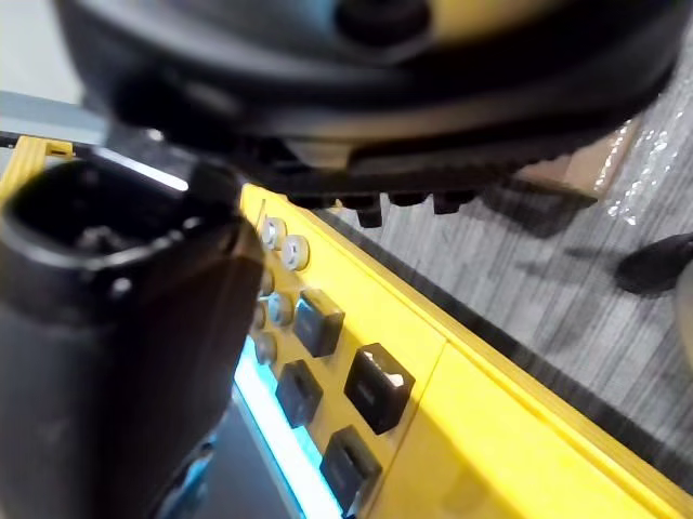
Q1. Between the spot at pixel [206, 430] and the spot at pixel [94, 316], which is further from where the shot was taken? Answer in a sentence.
A1. Between the spot at pixel [94, 316] and the spot at pixel [206, 430], the more distant from the lens is the spot at pixel [206, 430].

Q2. Between the spot at pixel [374, 190] and the spot at pixel [79, 18], which is further from where the shot was taken? Answer in a sentence.
A2. Between the spot at pixel [79, 18] and the spot at pixel [374, 190], the more distant from the lens is the spot at pixel [374, 190].

Q3. Using depth, how far is the spot at pixel [79, 18] from the spot at pixel [68, 458] (inches)? Round it. Answer in a sentence.
A3. From the spot at pixel [79, 18] to the spot at pixel [68, 458] it is 2 inches.

Q4. What is the Euclidean distance between the spot at pixel [400, 97] and the spot at pixel [94, 316] (inches)? Round it. Answer in a sentence.
A4. The distance from the spot at pixel [400, 97] to the spot at pixel [94, 316] is 2 inches.

Q5. Find the depth of the spot at pixel [400, 97]. Measure in inches. Round it. Use a full sentence.
A5. The camera's distance to the spot at pixel [400, 97] comes out to 2 inches.

